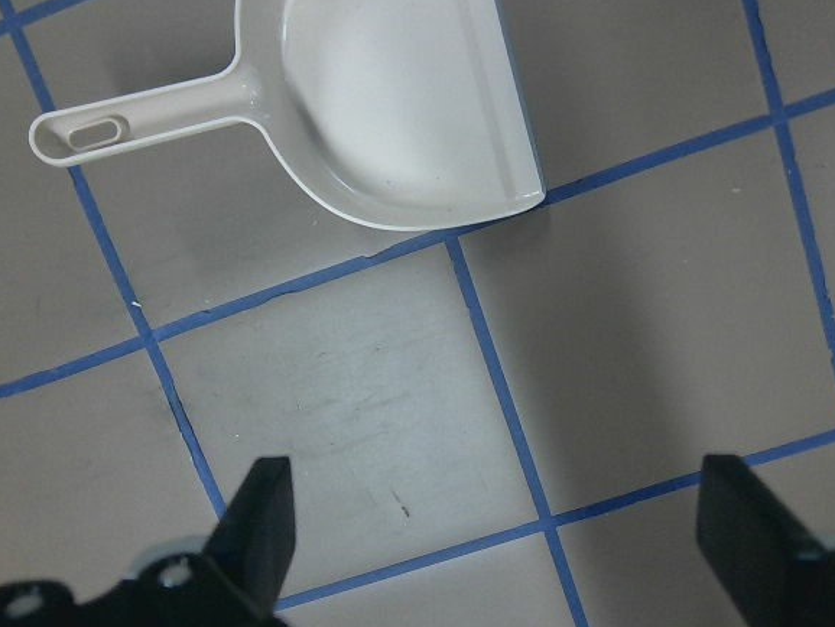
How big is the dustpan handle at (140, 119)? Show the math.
Real size ≈ 15.9 cm
Opposite edges: (32, 146), (256, 91)
Size in pixels = √((256 − 32)² + (146 − 91)²) = 231 px
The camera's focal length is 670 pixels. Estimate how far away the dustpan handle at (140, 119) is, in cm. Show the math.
Depth = focal length × real size ÷ size in pixels = 670 × 15.9 ÷ 231 = 46.1 cm
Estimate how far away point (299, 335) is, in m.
0.502
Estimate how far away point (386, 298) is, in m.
0.496
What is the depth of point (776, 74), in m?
0.473
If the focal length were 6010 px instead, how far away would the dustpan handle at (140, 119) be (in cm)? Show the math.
Depth = focal length × real size ÷ size in pixels = 6010 × 15.9 ÷ 231 = 413.7 cm
